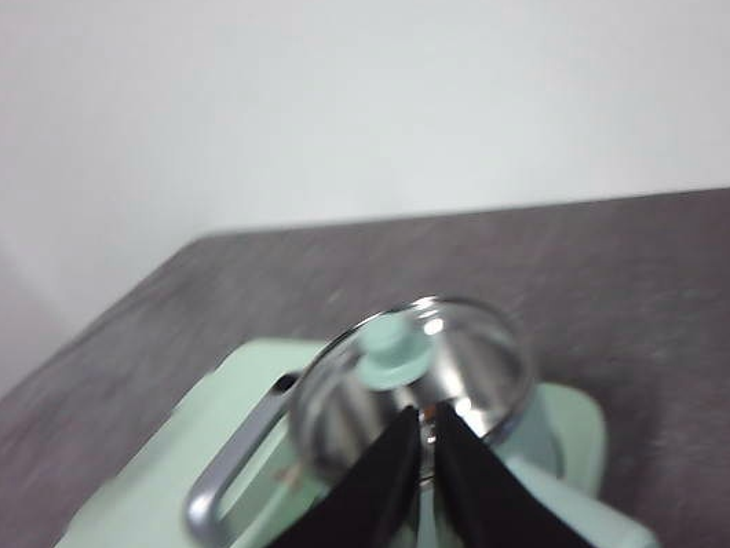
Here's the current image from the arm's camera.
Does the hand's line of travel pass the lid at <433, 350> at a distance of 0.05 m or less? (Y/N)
N
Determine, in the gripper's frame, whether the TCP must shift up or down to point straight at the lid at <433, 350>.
It's down in the gripper's frame.
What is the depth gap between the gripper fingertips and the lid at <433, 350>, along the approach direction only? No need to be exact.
23 cm from the fingertips.
